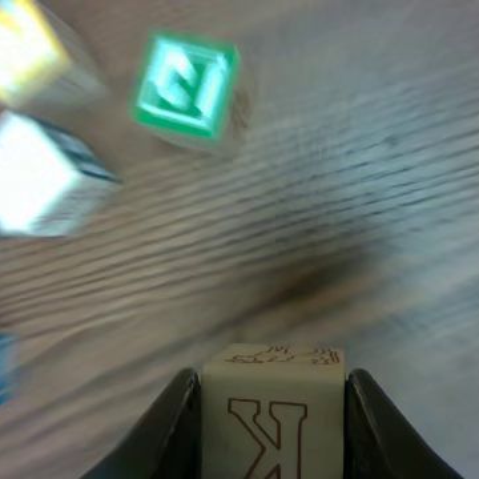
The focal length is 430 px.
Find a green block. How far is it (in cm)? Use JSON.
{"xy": [182, 93], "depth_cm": 13.3}
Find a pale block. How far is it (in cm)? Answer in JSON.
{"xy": [270, 385], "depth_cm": 8.5}
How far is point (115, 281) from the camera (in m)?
0.17
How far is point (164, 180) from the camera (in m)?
0.17
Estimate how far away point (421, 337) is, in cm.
15.1
